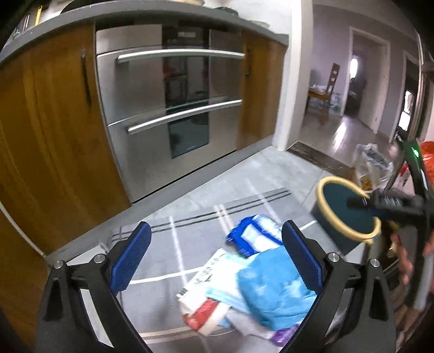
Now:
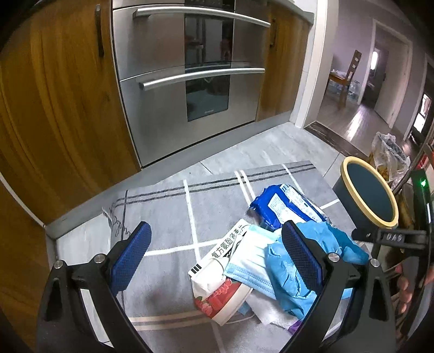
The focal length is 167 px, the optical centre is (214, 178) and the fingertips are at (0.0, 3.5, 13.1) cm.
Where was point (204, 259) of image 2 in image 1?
[190, 284]
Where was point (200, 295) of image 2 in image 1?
[187, 312]
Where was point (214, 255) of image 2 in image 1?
[198, 280]
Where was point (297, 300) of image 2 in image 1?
[266, 314]
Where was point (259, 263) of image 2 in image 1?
[233, 285]
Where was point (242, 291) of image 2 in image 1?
[221, 308]
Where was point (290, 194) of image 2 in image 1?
[263, 223]
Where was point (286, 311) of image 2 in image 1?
[260, 324]
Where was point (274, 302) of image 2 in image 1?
[251, 316]
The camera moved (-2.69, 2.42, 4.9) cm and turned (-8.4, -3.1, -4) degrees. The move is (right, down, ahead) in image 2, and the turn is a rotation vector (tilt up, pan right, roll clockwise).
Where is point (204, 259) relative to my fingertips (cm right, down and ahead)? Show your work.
In image 1: (190, 284)
Lens distortion: too large to triangulate
Depth ≈ 23.0 cm
Right of the camera ≈ -1.5 cm
Down from the camera ≈ 12.3 cm
Offset = (right, down, depth) - fingertips = (-1.5, 12.3, 23.0) - (0.0, 3.5, 13.1) = (-1.5, 8.8, 9.9) cm
Would closing now pinch that exact spot? no
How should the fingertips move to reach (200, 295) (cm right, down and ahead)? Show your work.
In image 1: (187, 312)
Lens distortion: too large to triangulate
Depth ≈ 17.7 cm
Right of the camera ≈ -1.8 cm
Down from the camera ≈ 15.1 cm
Offset = (right, down, depth) - fingertips = (-1.8, 15.1, 17.7) - (0.0, 3.5, 13.1) = (-1.8, 11.6, 4.6) cm
Would closing now pinch that exact spot? no
